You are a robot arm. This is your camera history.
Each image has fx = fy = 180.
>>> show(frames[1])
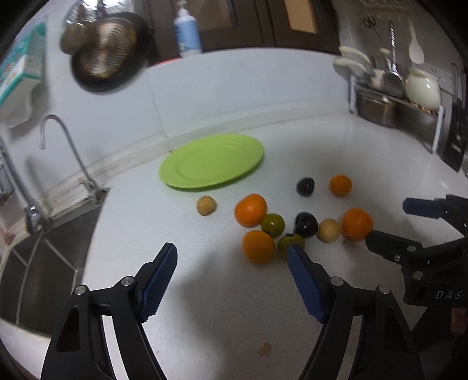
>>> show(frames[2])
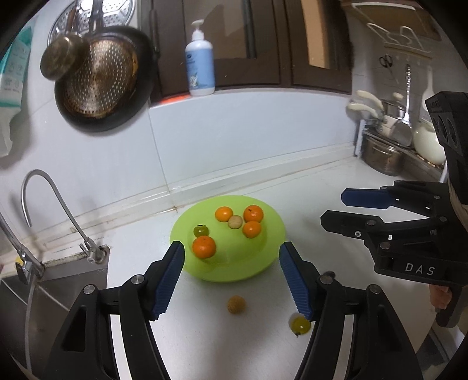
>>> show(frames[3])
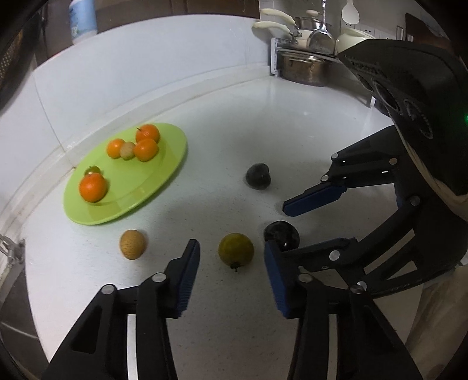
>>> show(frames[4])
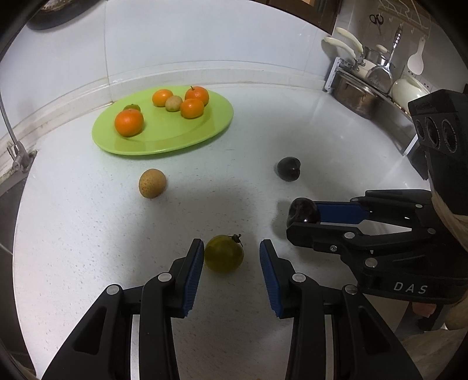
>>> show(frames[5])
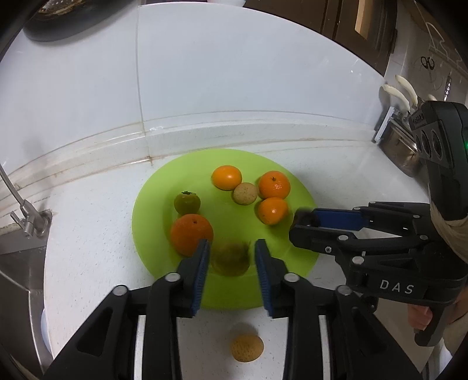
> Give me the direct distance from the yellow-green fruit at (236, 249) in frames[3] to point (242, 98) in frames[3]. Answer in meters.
Around 0.390 m.
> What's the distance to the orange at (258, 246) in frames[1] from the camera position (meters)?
Looks like 0.169 m.
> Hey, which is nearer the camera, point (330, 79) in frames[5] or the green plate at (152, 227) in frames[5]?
Pretty sure it's the green plate at (152, 227) in frames[5].
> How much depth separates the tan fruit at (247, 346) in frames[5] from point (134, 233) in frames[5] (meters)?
About 0.055 m further away.
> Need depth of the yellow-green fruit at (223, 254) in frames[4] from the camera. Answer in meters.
0.117 m, roughly.
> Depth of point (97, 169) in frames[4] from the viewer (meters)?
Looks like 0.172 m.
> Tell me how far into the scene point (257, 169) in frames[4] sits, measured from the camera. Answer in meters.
Approximately 0.206 m.
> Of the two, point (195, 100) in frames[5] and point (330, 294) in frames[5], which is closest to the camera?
It looks like point (330, 294) in frames[5] is nearer.
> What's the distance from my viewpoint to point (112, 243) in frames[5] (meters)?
Estimated at 0.168 m.
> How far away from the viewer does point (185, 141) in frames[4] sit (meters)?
That's 0.191 m.
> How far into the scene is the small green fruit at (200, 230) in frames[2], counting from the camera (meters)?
0.330 m or so.
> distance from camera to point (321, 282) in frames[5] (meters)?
Close to 0.166 m.
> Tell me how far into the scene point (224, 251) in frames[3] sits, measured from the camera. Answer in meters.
Point (224, 251) in frames[3] sits about 0.132 m away.
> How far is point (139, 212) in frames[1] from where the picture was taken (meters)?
The camera is 0.284 m from point (139, 212) in frames[1].
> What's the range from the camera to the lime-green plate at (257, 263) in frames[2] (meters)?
That's 0.276 m.
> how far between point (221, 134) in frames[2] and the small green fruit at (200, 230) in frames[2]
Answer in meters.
They're about 0.222 m apart.
